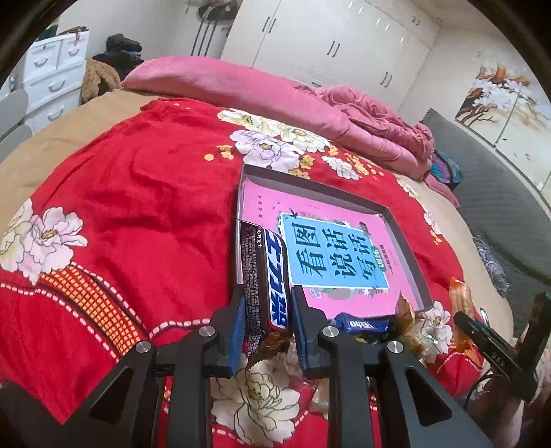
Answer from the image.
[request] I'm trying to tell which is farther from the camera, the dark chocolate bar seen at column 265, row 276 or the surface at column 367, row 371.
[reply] The dark chocolate bar seen at column 265, row 276 is more distant.
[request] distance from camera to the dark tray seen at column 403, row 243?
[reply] The depth is 343 mm.
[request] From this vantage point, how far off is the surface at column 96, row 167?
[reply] That's 222 mm.
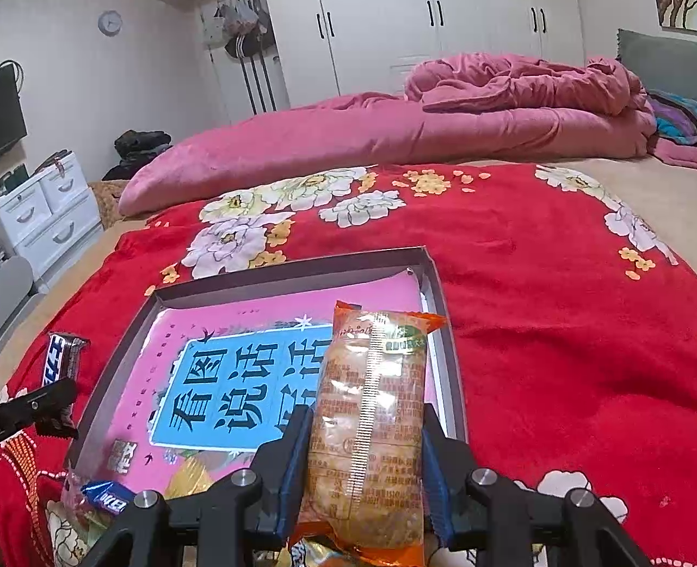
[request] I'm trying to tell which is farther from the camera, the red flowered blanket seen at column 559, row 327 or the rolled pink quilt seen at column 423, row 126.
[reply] The rolled pink quilt is more distant.
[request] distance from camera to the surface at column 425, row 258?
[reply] The depth is 287 mm.
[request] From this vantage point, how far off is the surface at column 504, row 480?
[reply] That's 67 mm.
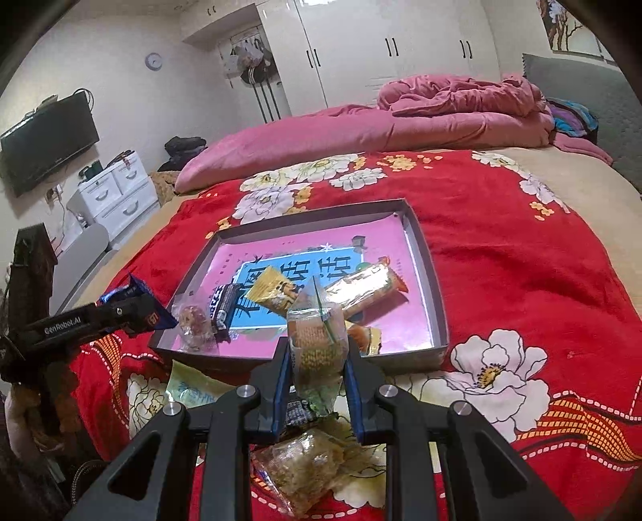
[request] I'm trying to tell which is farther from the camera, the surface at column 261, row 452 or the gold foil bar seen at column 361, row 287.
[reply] The gold foil bar seen at column 361, row 287 is more distant.
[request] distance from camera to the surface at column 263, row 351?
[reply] The depth is 228 mm.
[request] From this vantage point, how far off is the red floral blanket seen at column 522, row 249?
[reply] That's 214 mm.
